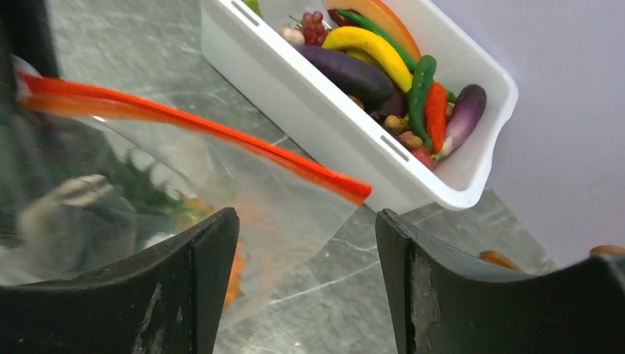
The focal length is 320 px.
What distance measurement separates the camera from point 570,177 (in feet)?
1.645

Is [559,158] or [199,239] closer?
[199,239]

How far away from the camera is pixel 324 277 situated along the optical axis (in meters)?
0.393

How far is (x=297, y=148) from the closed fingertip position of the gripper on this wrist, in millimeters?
317

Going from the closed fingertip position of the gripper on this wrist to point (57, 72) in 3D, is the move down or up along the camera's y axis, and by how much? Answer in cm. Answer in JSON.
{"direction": "up", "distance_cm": 5.6}

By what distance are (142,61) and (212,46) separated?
3.77 inches

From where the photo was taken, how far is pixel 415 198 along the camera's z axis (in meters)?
0.377

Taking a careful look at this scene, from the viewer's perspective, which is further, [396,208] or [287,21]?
[287,21]

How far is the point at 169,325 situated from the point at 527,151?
0.597 meters

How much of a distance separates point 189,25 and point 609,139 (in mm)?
632

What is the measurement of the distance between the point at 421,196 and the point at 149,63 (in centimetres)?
39.1

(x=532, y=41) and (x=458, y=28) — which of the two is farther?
(x=458, y=28)

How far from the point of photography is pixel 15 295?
42 mm

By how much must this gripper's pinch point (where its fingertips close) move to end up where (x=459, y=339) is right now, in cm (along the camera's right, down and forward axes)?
(3.4, 1.4, -8.5)

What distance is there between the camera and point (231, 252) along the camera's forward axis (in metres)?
0.137

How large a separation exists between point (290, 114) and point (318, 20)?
19.8cm

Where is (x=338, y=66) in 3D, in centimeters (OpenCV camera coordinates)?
(2.8, -15.3, 44.7)

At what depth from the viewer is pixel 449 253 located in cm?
8.5

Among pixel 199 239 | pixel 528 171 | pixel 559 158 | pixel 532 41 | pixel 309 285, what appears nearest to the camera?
pixel 199 239

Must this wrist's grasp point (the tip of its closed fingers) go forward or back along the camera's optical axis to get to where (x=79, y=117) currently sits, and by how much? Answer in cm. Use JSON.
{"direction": "back", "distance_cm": 3.1}

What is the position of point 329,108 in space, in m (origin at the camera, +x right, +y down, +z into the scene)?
(0.012, -0.074, 0.354)

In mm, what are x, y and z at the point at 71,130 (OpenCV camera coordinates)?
(-95, -17, 121)

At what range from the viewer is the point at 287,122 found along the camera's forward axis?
1.425 feet

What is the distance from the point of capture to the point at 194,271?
9.6 cm

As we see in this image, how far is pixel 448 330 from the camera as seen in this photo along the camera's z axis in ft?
0.217

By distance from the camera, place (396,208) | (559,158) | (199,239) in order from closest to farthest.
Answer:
(199,239), (396,208), (559,158)

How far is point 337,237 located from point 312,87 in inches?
7.86
